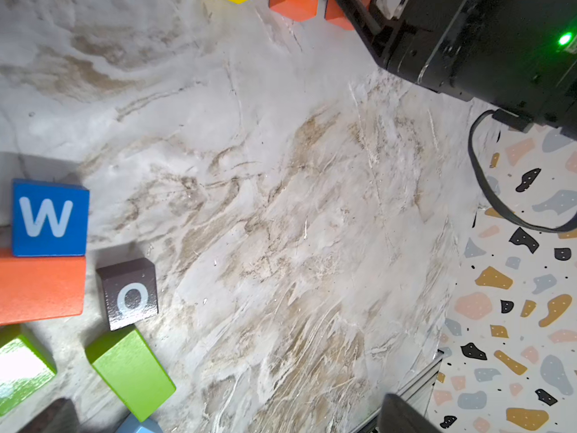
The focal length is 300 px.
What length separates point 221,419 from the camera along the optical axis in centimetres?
24.4

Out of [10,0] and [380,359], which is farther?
[380,359]

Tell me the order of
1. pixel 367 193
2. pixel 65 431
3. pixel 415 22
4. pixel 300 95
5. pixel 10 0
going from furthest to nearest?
pixel 367 193 → pixel 300 95 → pixel 415 22 → pixel 10 0 → pixel 65 431

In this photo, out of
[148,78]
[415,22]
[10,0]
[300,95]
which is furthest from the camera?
[300,95]

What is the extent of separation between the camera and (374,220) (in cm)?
36.2

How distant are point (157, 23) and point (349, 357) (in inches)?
15.14

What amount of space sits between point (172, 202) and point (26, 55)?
3.60 inches

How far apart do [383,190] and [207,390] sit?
0.263 meters

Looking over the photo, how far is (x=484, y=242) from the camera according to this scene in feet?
2.218

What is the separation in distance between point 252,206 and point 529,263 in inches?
24.44

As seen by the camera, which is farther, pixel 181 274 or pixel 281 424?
pixel 281 424

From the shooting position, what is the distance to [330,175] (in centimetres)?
28.5

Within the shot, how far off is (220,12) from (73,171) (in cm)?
11.6

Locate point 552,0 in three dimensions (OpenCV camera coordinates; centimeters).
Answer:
(10.9, -8.5, 16.3)

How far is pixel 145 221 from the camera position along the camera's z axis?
0.534ft

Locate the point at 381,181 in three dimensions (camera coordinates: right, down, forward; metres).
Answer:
(0.095, -0.032, 0.355)

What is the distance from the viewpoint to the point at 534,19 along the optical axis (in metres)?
0.165

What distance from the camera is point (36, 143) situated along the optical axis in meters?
0.118

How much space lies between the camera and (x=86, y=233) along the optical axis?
0.417ft

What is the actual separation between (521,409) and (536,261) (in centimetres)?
26.9

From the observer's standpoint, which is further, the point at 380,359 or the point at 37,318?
the point at 380,359

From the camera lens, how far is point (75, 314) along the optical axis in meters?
0.129

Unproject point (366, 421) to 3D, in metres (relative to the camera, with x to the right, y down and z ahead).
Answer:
(0.121, 0.308, 0.496)
